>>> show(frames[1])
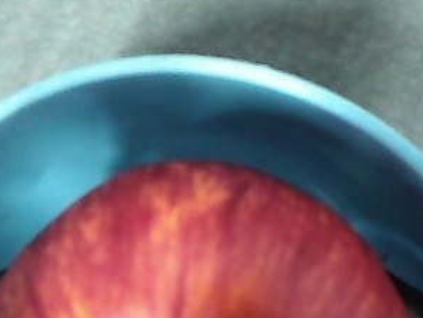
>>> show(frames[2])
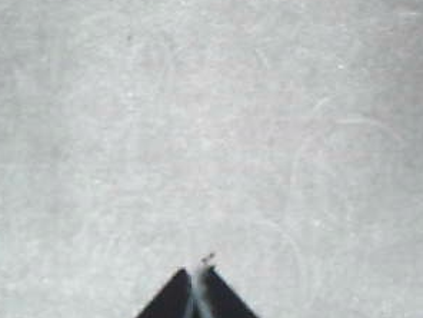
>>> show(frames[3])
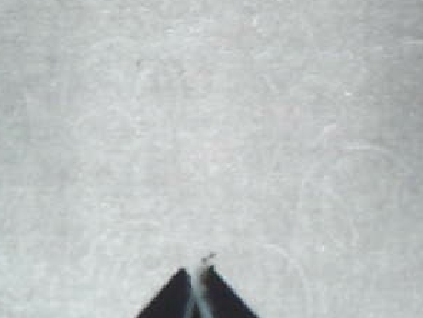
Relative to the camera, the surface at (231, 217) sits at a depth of 0.28 m.
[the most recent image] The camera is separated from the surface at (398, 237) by 0.27 m.
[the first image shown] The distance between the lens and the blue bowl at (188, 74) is 0.11 m.
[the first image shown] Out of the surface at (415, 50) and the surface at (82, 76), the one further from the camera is the surface at (415, 50).
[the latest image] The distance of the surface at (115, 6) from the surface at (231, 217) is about 0.11 m.
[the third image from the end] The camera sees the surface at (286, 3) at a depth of 0.16 m.
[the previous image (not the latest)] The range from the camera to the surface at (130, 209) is 0.28 m.
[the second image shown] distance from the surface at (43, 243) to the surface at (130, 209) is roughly 0.04 m
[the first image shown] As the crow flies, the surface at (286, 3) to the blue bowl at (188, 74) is 0.06 m.
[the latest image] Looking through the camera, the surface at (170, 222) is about 0.28 m away.
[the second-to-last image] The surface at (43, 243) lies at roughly 0.29 m from the camera.
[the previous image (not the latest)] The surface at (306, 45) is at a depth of 0.28 m.
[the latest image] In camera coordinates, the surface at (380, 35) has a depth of 0.28 m.
